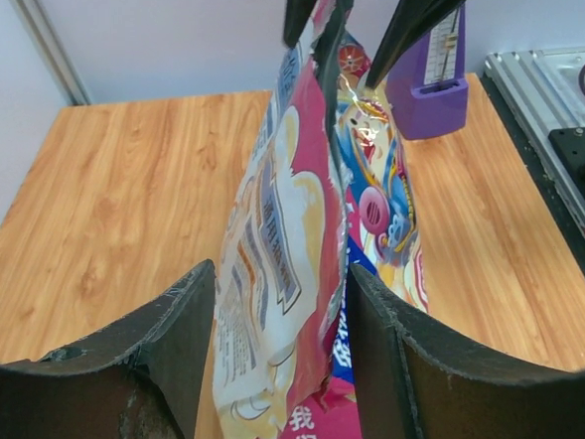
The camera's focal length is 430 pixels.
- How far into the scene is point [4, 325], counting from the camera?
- Depth: 47.0 cm.
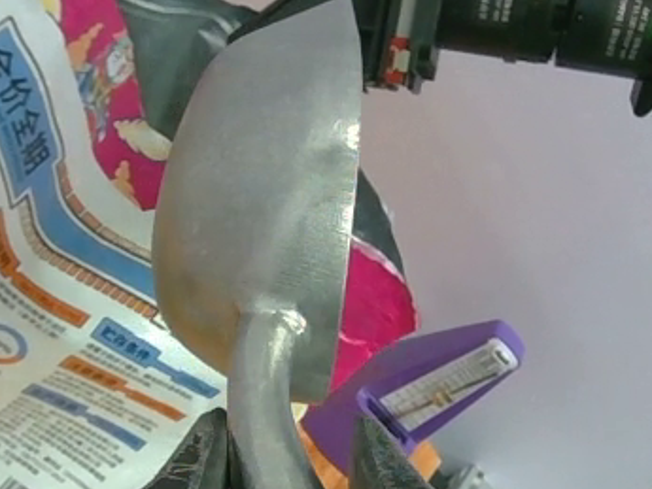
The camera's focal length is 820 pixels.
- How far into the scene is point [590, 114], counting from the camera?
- Depth: 75.7 cm.
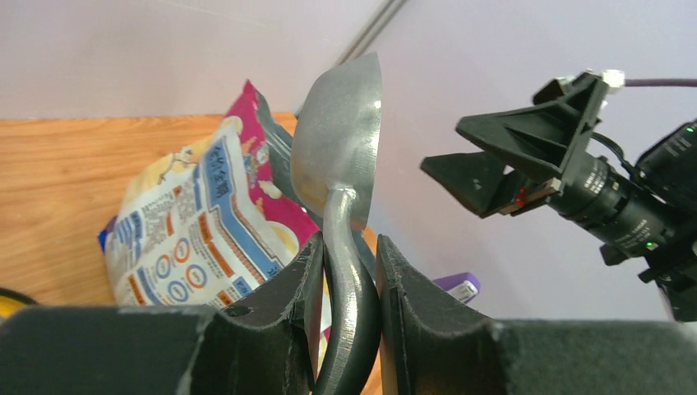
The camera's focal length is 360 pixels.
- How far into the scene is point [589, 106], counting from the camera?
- Depth: 26.8 cm.
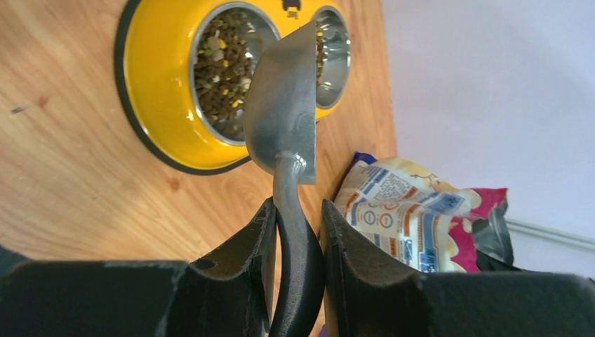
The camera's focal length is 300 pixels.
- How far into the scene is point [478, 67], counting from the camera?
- Depth: 66.5 cm.
